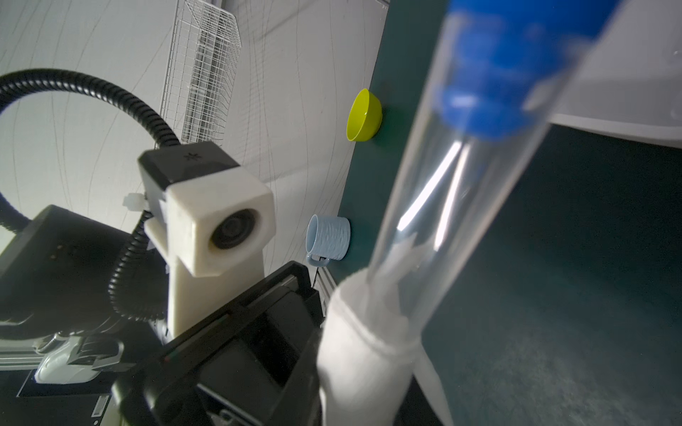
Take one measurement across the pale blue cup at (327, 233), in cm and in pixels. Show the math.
Physical size ≈ 11.6 cm
Opposite edges: (325, 265), (329, 216)
Size in pixels = sqrt((329 - 325)^2 + (265 - 216)^2) = 49 px
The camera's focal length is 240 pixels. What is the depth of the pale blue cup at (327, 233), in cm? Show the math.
Distance from the camera = focal length * physical size / size in pixels = 240 * 11.6 / 49 = 56.8 cm
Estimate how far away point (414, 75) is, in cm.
45.9
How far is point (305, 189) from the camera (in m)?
0.666
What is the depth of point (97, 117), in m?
0.492
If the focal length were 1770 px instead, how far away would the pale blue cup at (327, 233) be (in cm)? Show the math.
Distance from the camera = focal length * physical size / size in pixels = 1770 * 11.6 / 49 = 419.0 cm
